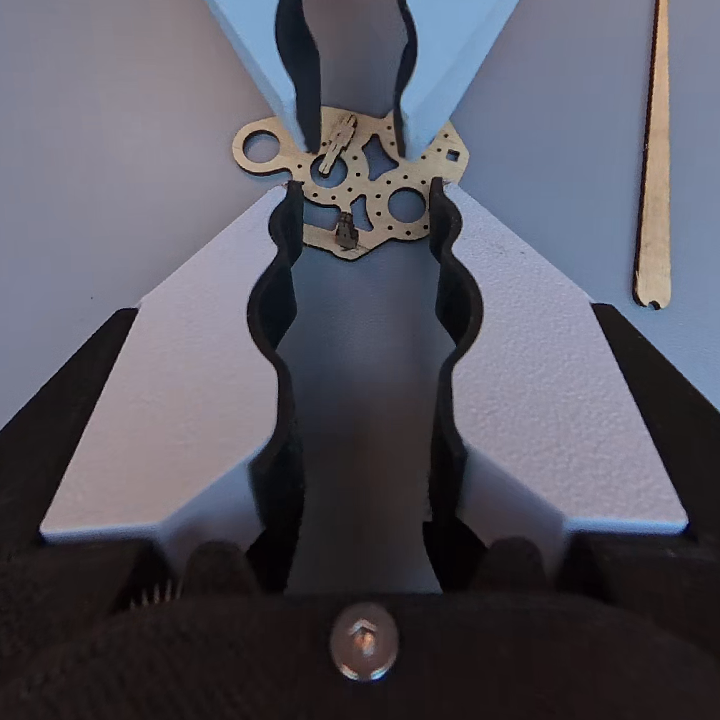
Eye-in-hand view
Give me the range from the camera to the surface at (x=442, y=86). (Unit: cm)

11.0 centimeters

Which of the surface at (x=110, y=532) and the surface at (x=325, y=118) is the camera farther from?

The surface at (x=325, y=118)

How far away does the surface at (x=91, y=264) sit from the point where this was shot? (Unit: cm)

14.9 centimeters

Estimate, in the real 3D scene, the distance from the surface at (x=192, y=470) to the surface at (x=91, y=264). (Unit: cm)

9.8 centimeters

